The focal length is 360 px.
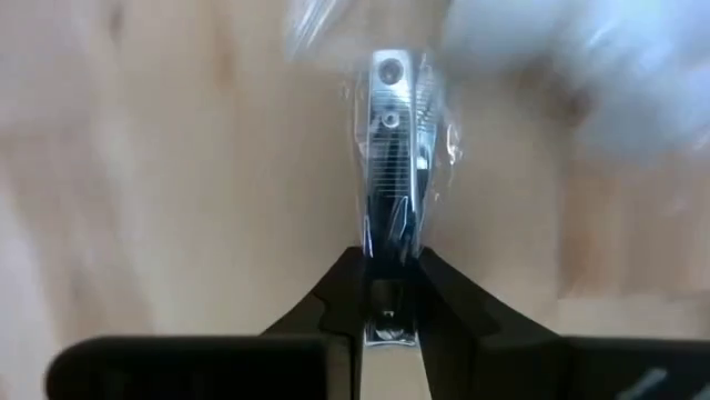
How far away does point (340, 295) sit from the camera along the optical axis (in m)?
0.074

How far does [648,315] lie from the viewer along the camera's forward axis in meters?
0.095

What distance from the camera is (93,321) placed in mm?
121

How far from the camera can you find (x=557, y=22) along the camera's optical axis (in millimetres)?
80

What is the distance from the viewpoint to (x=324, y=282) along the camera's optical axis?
3.20 inches

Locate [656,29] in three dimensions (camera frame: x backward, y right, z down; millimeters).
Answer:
(-78, 65, -37)

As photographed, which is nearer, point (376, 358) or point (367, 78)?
point (367, 78)

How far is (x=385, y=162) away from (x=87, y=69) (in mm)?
86

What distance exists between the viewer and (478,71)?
0.085 metres

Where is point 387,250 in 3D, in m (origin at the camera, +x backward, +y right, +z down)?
(-0.093, 0.008, 0.012)

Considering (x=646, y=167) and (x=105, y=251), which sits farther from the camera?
(x=105, y=251)

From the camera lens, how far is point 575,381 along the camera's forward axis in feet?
0.120

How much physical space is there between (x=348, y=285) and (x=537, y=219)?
0.052 metres

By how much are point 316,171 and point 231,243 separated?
35 millimetres

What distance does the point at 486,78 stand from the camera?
86 millimetres

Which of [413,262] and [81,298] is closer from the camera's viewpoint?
[413,262]

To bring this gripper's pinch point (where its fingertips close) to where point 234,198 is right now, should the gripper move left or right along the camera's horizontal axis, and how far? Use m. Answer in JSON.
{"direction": "left", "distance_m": 0.045}

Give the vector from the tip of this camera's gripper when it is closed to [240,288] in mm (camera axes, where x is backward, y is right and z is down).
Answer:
(-1, -46, 8)

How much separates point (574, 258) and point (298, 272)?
0.246 ft

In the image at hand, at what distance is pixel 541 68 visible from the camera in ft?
0.273

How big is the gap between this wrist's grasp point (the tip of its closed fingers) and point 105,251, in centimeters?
9.0

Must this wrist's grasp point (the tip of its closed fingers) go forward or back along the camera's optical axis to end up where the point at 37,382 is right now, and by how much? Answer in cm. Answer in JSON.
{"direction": "forward", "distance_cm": 2.3}

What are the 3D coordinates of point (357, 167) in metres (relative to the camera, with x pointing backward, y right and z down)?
(-0.096, 0.000, -0.009)

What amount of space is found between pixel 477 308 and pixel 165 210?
0.295 ft

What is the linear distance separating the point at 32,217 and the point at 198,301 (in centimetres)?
5.9
